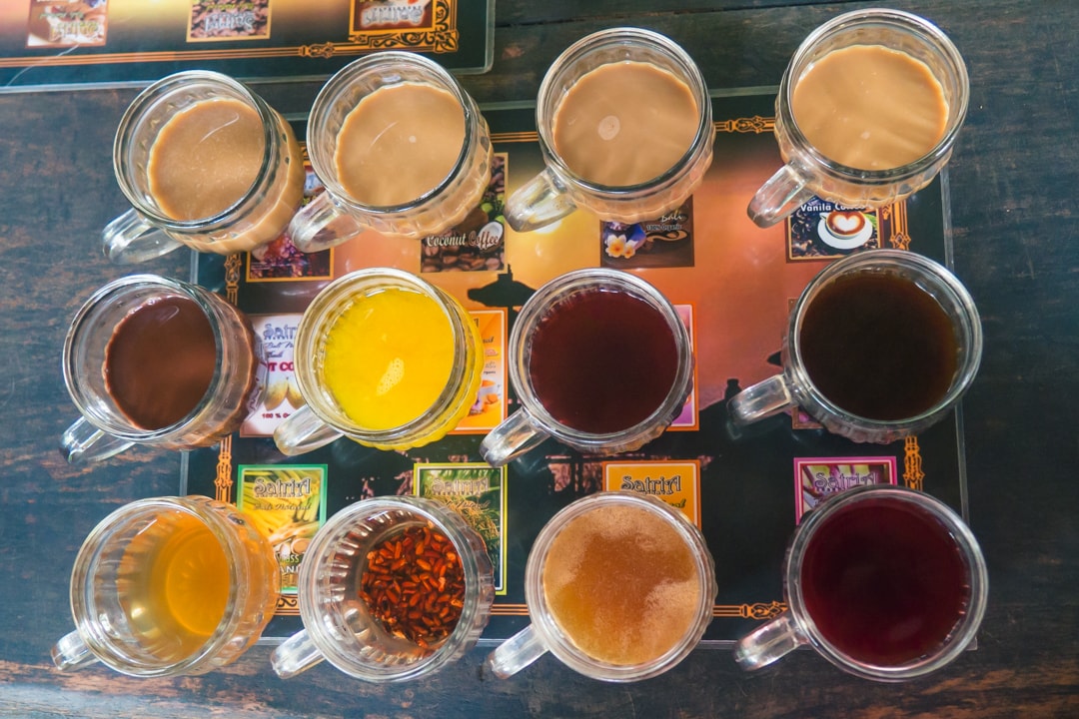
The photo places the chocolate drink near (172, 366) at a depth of 35.2 cm.
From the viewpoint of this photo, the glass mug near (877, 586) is 32.4 cm away.
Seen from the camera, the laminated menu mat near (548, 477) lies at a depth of 34.8 cm.
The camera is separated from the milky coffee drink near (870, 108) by 33.3 cm.
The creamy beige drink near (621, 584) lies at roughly 32.8 cm from the camera.
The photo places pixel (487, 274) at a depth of 35.6 cm.
